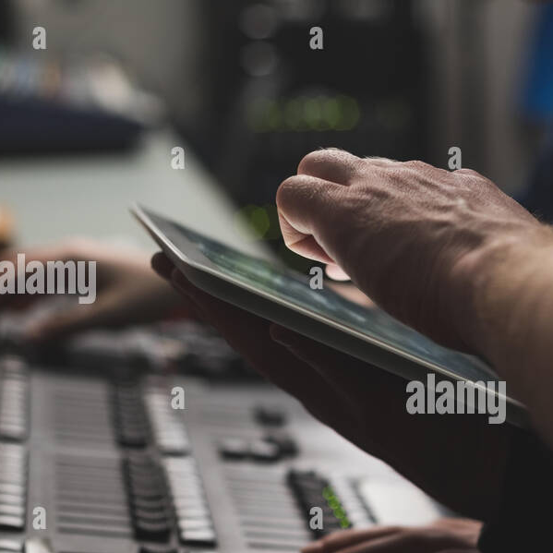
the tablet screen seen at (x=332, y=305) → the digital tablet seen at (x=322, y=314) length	81 mm.
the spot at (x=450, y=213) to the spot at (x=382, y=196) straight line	38 mm.
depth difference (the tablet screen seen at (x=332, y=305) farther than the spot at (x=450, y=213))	142 mm.
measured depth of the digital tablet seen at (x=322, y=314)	836 mm.
